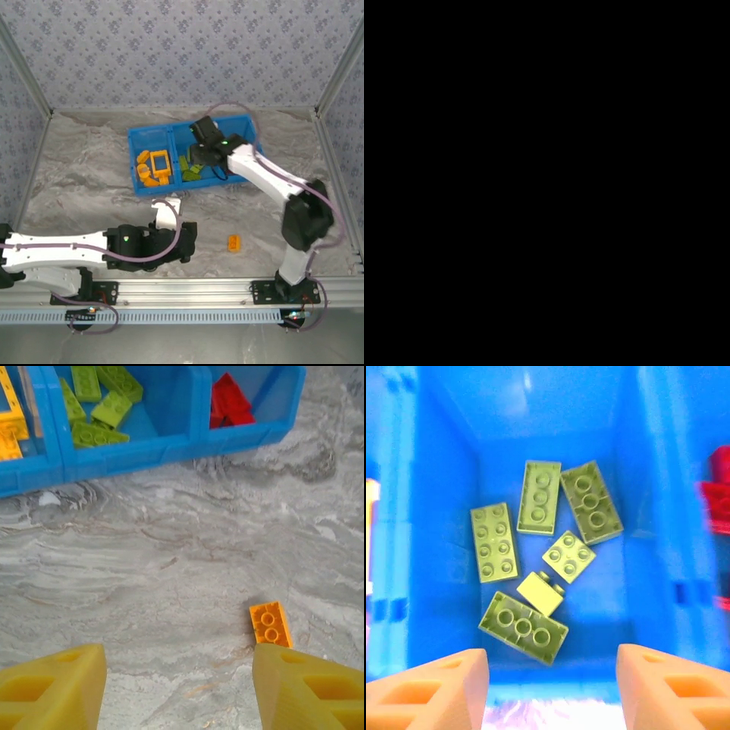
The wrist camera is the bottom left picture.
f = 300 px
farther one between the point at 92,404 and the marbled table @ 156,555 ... point at 92,404
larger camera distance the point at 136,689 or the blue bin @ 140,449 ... blue bin @ 140,449
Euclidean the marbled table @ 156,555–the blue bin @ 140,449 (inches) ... 5
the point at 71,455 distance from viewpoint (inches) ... 11
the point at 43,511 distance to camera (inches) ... 12
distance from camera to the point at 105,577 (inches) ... 12
